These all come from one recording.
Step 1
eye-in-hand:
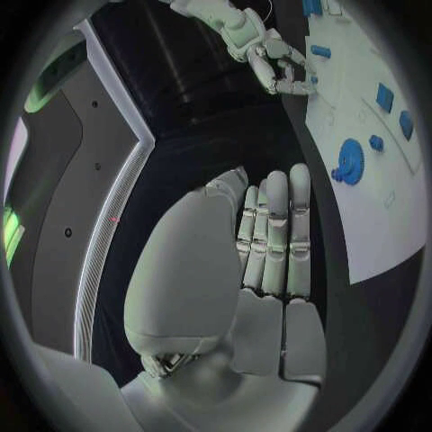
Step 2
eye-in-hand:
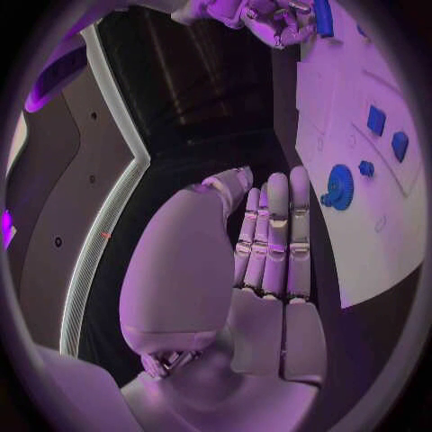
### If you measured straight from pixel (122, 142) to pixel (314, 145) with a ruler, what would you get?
about 2.1 m

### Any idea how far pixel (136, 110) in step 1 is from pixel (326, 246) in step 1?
about 2.3 m

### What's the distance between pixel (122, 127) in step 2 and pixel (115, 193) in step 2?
about 0.8 m

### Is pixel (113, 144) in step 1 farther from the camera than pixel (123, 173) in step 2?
nope

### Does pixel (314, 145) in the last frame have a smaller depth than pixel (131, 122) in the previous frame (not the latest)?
yep

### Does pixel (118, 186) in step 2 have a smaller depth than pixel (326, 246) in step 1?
nope

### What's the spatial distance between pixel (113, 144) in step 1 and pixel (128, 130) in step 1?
about 0.3 m

